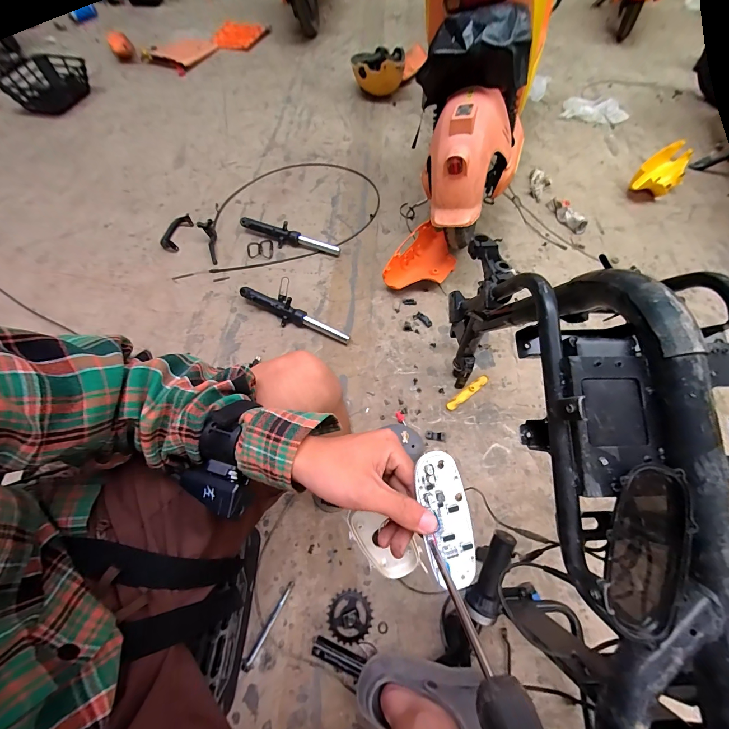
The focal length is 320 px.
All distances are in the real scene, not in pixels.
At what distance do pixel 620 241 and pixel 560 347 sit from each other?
1.17 metres

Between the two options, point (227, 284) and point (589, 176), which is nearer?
point (227, 284)

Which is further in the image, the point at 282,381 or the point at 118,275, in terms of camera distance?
the point at 118,275

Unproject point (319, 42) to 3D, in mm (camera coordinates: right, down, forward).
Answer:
(-198, -1429, 1422)

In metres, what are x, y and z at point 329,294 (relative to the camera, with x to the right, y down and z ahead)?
(-0.108, -0.214, 0.983)

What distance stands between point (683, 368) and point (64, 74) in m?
2.11

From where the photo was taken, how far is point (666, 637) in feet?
0.78

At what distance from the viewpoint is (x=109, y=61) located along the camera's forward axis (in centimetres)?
134.4

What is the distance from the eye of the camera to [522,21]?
0.70 meters

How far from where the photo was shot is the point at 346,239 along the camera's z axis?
108.2 cm

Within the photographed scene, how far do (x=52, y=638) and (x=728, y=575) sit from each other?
0.54 metres

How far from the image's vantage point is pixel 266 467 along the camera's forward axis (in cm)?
27.6

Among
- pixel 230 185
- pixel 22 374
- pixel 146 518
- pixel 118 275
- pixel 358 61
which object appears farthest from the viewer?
pixel 358 61

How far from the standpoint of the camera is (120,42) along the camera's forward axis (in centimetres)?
142.0

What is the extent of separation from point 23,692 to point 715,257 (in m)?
1.82

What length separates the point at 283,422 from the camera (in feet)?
0.94

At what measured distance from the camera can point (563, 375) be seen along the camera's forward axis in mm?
294

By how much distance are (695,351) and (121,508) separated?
57.8 cm

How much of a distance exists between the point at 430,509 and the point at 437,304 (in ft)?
2.65

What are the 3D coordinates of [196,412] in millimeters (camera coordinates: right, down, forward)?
(-156, 44, 296)

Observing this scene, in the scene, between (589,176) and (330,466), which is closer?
(330,466)

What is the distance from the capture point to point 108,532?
344 mm

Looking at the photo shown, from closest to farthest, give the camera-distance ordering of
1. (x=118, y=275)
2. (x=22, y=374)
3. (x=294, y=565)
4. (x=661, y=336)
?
(x=22, y=374) → (x=661, y=336) → (x=294, y=565) → (x=118, y=275)
